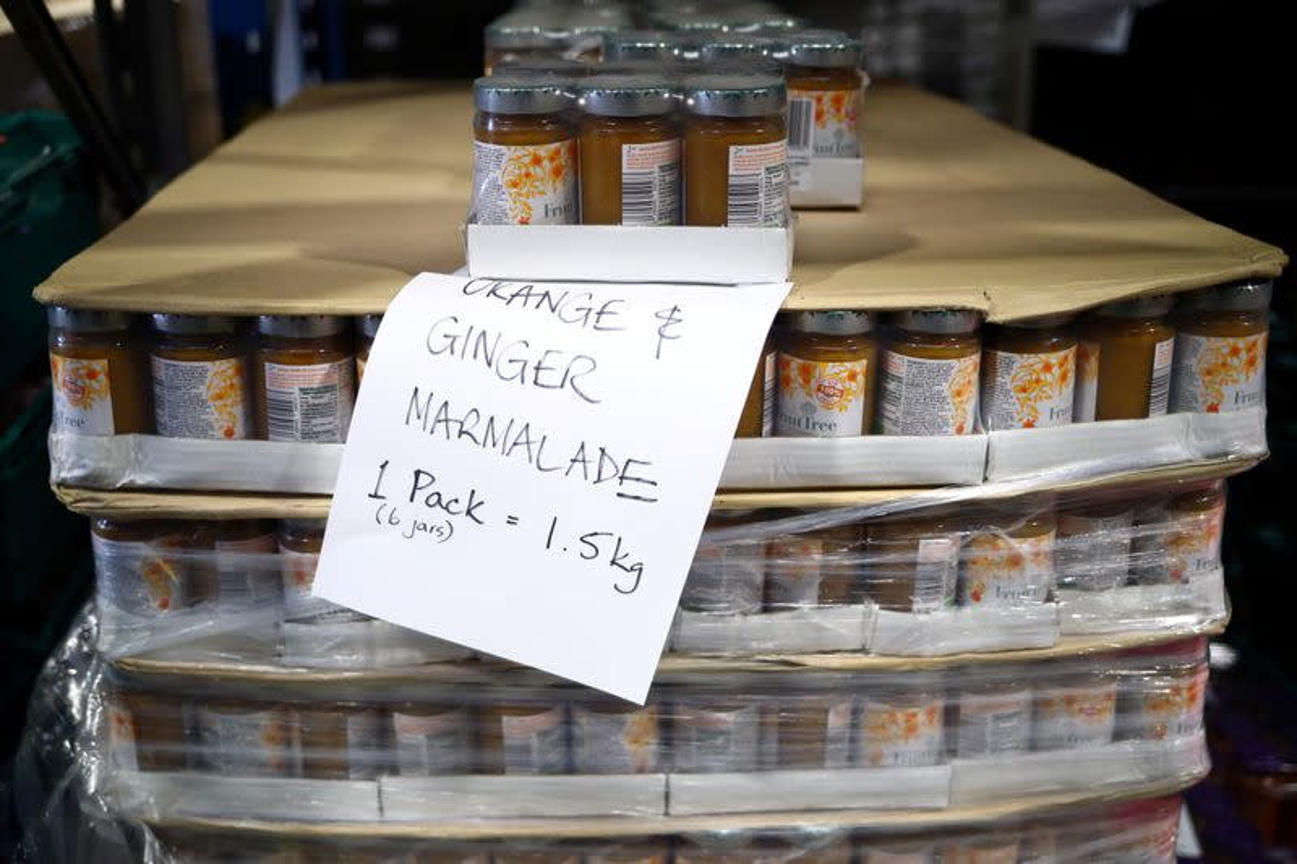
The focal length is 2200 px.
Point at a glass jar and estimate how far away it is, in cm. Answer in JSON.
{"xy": [736, 151], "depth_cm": 134.5}
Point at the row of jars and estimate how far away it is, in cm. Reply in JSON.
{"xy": [681, 722], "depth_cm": 144.3}
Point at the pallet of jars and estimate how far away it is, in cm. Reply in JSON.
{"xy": [788, 409], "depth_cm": 137.3}
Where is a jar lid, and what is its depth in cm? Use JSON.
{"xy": [1229, 297], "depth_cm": 138.4}
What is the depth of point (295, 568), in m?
1.393
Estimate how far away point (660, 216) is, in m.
1.359
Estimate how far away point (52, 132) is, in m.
2.019
